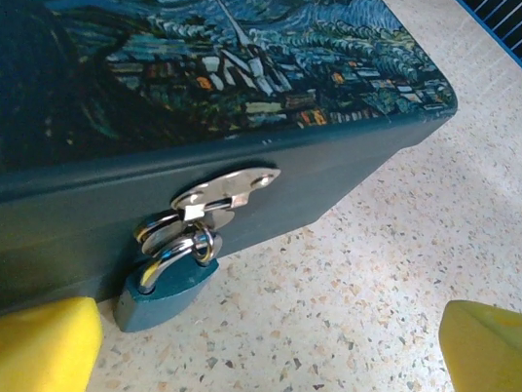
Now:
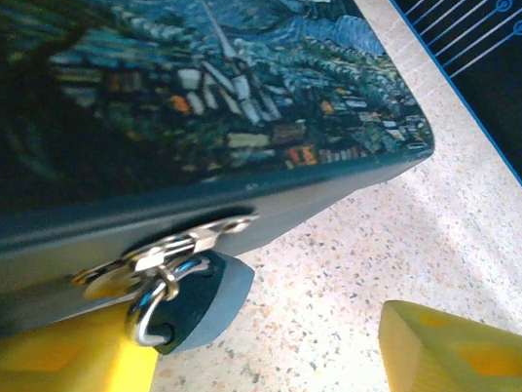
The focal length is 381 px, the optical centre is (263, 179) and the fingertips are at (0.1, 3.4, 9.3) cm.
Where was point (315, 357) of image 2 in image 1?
[403, 333]
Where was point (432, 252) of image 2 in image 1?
[520, 243]
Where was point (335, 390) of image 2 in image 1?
[425, 364]
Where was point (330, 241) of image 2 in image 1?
[411, 231]
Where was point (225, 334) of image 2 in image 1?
[321, 307]
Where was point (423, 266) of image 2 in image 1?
[509, 257]
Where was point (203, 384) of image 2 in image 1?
[306, 346]
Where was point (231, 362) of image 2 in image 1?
[328, 330]
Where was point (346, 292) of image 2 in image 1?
[429, 277]
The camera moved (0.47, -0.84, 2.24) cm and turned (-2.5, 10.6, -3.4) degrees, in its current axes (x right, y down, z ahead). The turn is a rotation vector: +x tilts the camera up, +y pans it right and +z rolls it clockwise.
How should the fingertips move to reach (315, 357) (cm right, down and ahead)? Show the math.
Match in image 1: (403, 333)
Lens distortion: small
With the camera's turn undone = (403, 333) rotated by (2.5, -10.6, 3.4) degrees = (318, 313)
Shift in y = 313 - 357 = -44 px
Pixels from centre = 313 - 179 = 134 px
Depth = (focal length * move down - pixels from centre * move ahead) / shift = (381 * (-0.84) - 134 * 2.24) / (-44) = (-320.04 - 300.16) / (-44) = -620.2 / (-44) = 14.1 cm
Right of the camera = (x - centre x) * depth / focal length = (315 - 263) * 14.1 / 381 = 1.9 cm
Down from the camera = (y - centre y) * depth / focal length = (357 - 179) * 14.1 / 381 = 6.6 cm
Offset = (right, down, depth) - fingertips = (1.9, 6.6, 14.1) - (0.1, 3.4, 9.3) = (1.8, 3.2, 4.8) cm
Is that point where the fingertips would close? no
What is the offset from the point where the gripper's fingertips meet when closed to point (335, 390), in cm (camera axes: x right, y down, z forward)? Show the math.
Match in image 1: (425, 364)
Lens distortion: small
With the camera's turn undone = (425, 364) rotated by (2.5, -10.6, 3.4) degrees = (335, 341)
Shift in y = 341 - 390 = -49 px
Pixels from centre = 341 - 179 = 162 px
Depth = (focal length * move down - pixels from centre * move ahead) / shift = (381 * (-0.84) - 162 * 2.24) / (-49) = (-320.04 - 362.88) / (-49) = -682.92 / (-49) = 13.9 cm
Right of the camera = (x - centre x) * depth / focal length = (335 - 263) * 13.9 / 381 = 2.6 cm
Down from the camera = (y - centre y) * depth / focal length = (390 - 179) * 13.9 / 381 = 7.7 cm
Offset = (right, down, depth) - fingertips = (2.6, 7.7, 13.9) - (0.1, 3.4, 9.3) = (2.5, 4.3, 4.6) cm
Is that point where the fingertips would close? no
